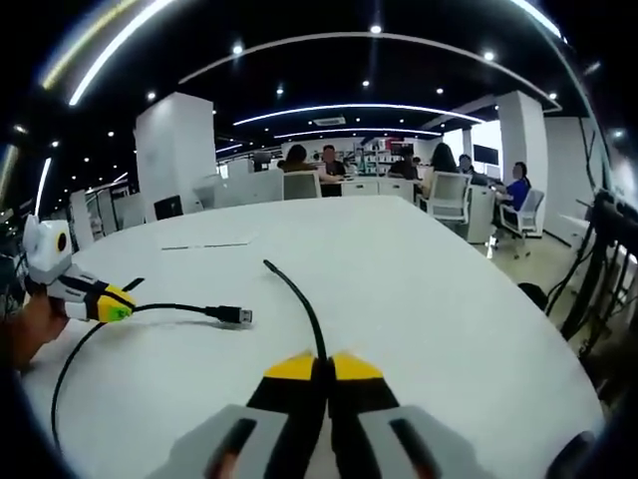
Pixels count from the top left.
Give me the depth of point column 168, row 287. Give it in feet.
0.9
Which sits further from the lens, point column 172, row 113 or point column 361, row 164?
point column 361, row 164
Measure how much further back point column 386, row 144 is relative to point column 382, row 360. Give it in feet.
16.6
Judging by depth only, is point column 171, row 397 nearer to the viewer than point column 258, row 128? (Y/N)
Y
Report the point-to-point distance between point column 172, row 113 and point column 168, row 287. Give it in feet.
10.3
